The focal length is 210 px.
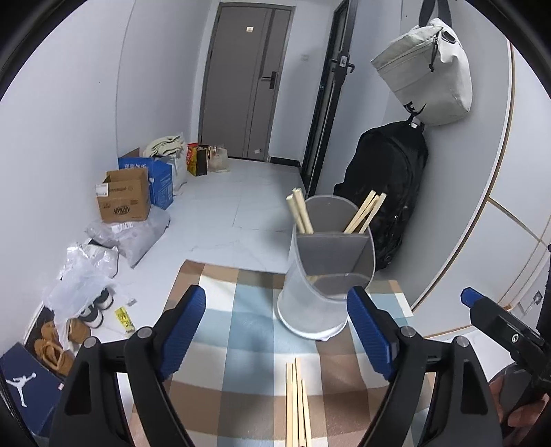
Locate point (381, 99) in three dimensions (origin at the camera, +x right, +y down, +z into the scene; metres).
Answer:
(0.420, -0.531, 0.632)

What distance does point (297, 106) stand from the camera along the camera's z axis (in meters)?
1.96

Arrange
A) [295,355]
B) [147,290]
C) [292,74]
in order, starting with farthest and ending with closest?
[292,74] > [147,290] > [295,355]

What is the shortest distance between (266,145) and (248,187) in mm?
856

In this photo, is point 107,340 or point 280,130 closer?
point 107,340

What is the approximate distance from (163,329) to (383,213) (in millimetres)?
483

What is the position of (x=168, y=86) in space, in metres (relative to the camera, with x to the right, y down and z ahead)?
(-0.850, -1.184, 1.224)

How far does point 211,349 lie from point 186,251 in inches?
31.44

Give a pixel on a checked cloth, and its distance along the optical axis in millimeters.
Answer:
[241, 344], 255 millimeters

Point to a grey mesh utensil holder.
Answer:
(327, 274)

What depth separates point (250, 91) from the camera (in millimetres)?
1870

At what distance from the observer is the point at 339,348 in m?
0.27

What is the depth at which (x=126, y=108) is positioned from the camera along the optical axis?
842 mm

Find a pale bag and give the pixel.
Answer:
(426,68)

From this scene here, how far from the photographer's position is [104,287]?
21.81 inches

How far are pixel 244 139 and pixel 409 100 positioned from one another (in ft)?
7.05

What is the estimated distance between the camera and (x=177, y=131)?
169.1 centimetres

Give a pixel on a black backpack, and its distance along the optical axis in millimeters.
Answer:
(385, 178), 414 millimeters

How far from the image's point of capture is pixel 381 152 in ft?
1.41

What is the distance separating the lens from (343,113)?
3.393 ft

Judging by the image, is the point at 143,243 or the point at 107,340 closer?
the point at 107,340
